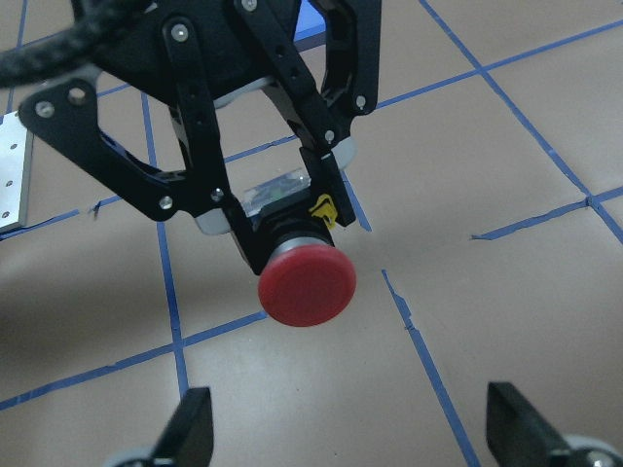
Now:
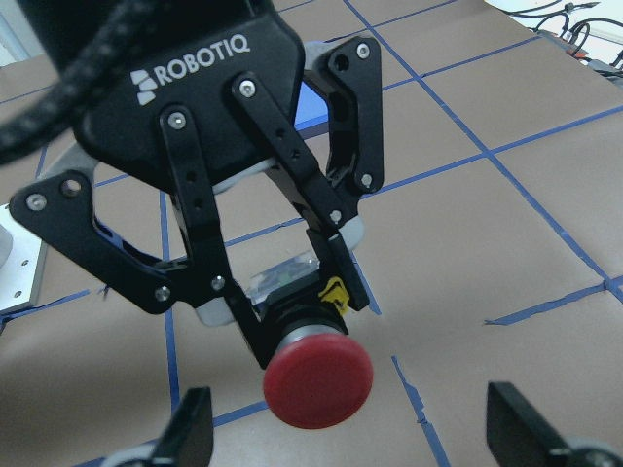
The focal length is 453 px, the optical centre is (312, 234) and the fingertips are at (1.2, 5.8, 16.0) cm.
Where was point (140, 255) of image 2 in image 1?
[142, 165]
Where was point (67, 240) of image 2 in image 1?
[75, 148]
